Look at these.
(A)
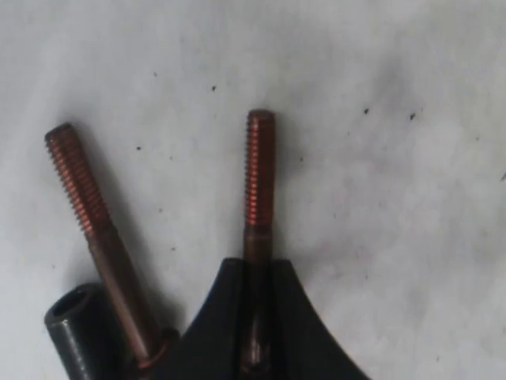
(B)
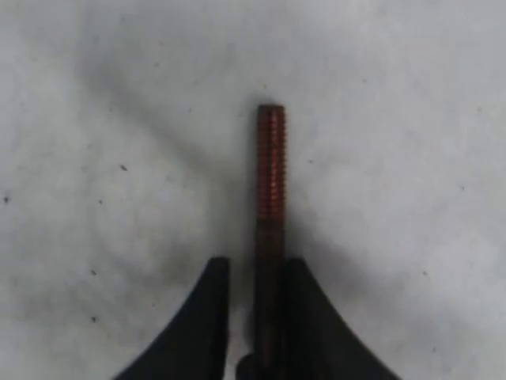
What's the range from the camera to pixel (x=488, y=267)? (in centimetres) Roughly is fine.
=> 12 cm
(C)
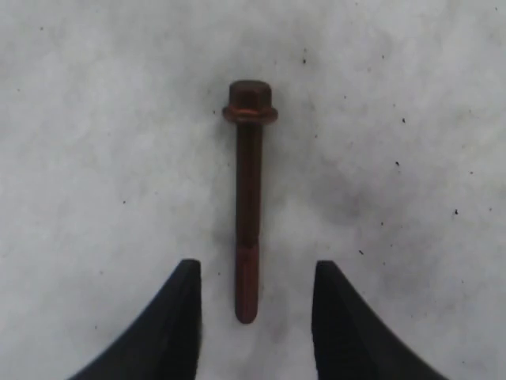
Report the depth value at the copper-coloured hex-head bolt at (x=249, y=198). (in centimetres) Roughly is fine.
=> 13 cm
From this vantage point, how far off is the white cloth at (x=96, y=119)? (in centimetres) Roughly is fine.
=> 13 cm
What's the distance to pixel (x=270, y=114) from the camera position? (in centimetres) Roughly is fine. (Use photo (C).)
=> 13 cm
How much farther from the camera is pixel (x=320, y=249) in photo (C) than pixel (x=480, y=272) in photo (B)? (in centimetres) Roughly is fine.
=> 4 cm
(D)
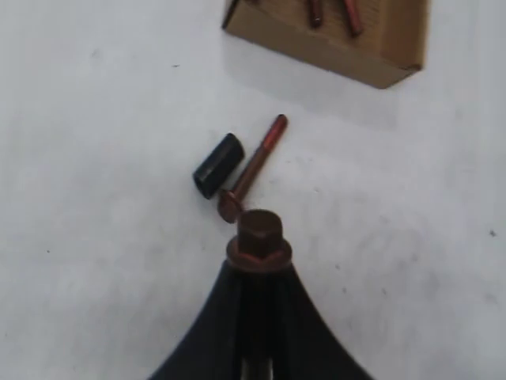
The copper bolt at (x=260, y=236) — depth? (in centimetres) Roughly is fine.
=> 10 cm
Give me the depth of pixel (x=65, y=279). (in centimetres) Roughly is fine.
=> 21 cm
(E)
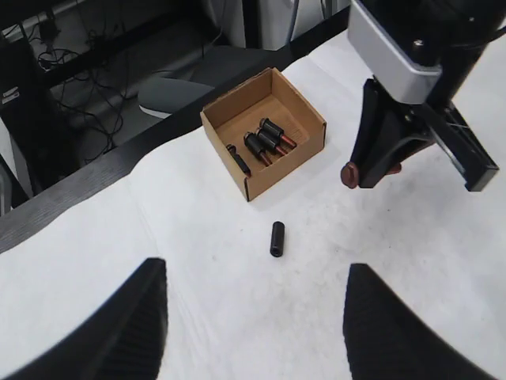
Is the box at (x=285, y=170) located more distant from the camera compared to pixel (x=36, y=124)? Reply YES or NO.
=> NO
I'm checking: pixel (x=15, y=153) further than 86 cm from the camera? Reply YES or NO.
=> YES
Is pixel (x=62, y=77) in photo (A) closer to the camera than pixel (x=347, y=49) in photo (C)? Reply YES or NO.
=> YES
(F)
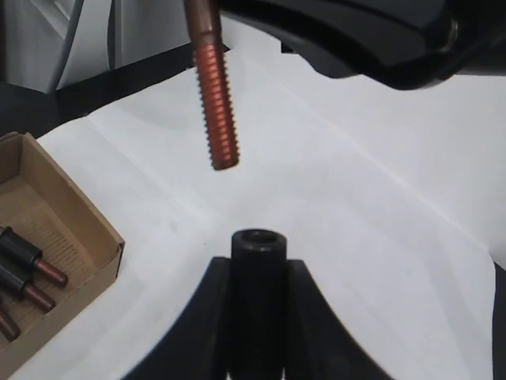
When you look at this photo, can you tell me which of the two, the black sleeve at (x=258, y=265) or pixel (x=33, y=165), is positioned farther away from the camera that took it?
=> pixel (x=33, y=165)
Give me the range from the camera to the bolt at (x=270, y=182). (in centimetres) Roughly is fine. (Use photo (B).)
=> 11 cm
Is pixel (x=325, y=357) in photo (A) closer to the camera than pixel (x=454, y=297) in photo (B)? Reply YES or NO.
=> YES
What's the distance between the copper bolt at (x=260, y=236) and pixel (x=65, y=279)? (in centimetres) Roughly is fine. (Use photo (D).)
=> 16 cm
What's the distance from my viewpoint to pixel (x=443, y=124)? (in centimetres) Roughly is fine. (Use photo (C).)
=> 15 cm
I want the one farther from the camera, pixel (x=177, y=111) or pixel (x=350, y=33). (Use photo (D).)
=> pixel (x=350, y=33)
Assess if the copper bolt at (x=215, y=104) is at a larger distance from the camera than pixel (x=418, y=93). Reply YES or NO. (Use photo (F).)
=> NO
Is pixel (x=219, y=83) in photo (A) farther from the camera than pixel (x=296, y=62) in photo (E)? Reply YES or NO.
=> NO
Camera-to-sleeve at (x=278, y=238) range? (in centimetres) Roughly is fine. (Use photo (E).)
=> 46 cm
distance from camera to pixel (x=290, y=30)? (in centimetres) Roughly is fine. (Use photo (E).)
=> 78 cm
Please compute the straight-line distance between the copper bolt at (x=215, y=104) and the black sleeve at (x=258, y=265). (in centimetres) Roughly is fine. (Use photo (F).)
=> 4 cm
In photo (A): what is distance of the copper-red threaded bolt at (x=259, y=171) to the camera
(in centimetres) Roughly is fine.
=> 11 cm
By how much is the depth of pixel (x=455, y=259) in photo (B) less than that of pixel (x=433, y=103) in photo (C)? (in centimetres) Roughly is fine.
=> 3 cm
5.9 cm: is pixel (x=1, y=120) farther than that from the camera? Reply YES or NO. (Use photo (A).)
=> YES
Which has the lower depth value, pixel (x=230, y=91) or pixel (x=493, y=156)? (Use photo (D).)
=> pixel (x=230, y=91)
